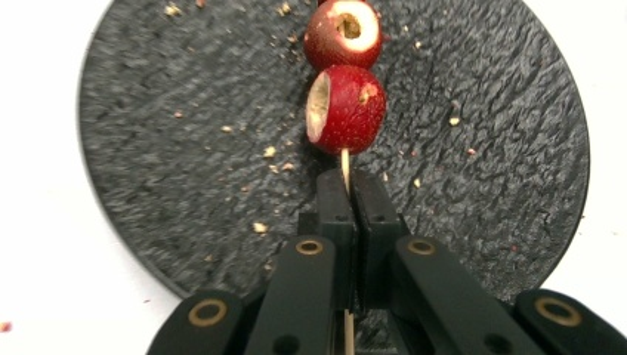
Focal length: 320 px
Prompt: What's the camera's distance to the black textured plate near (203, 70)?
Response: 0.137 m

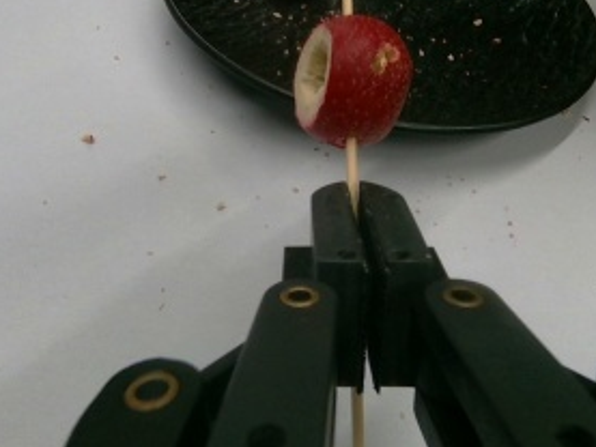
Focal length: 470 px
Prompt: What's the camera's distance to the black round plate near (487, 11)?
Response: 0.239 m

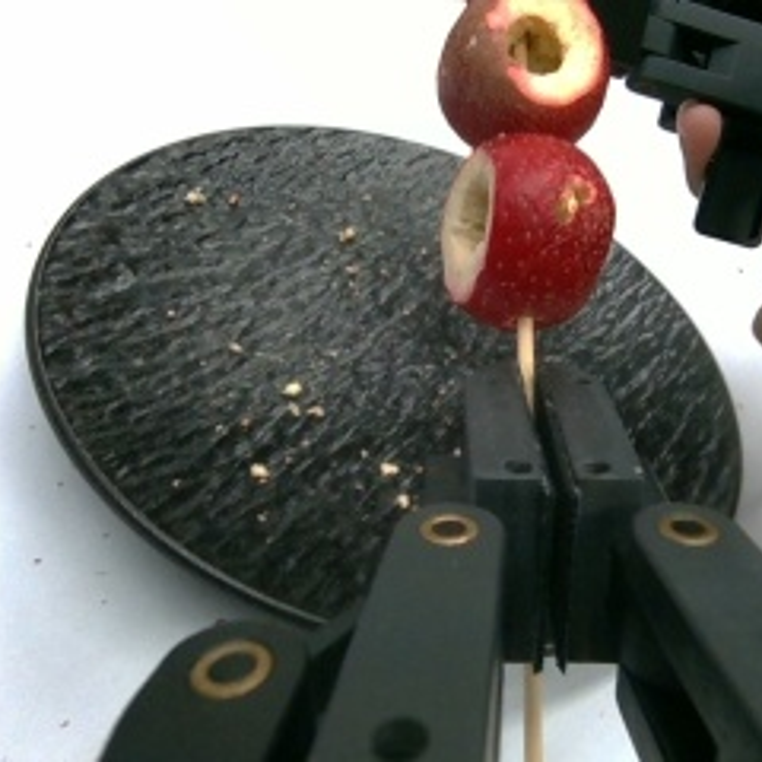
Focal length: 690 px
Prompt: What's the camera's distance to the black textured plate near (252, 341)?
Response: 0.193 m

